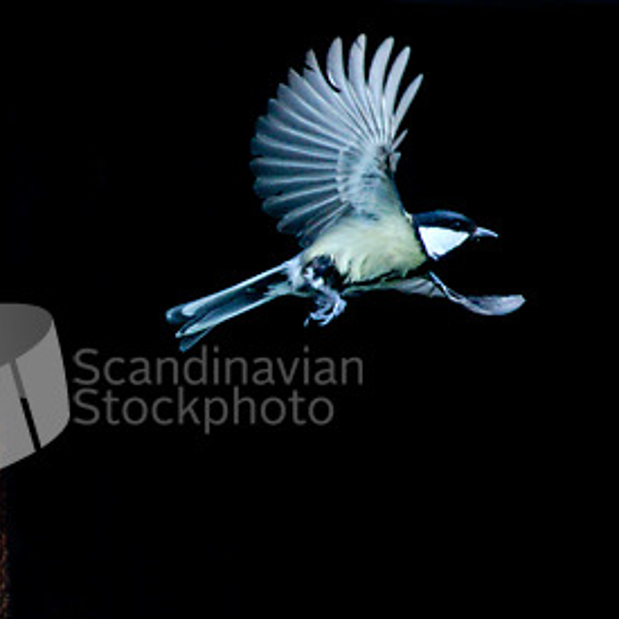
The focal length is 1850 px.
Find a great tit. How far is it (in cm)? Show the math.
Pixel: (343, 199)
Edge pixels: (320, 320), (365, 41)
Span in the image = sqrt((365 - 320)**2 + (320 - 41)**2) = 283 px
True span ~ 11.6 cm
Depth = focal length * true span / span in the image = 1850 * 11.6 / 283 = 75.8 cm
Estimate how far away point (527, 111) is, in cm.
80.9
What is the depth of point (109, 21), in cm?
79.5
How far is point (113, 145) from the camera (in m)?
0.782
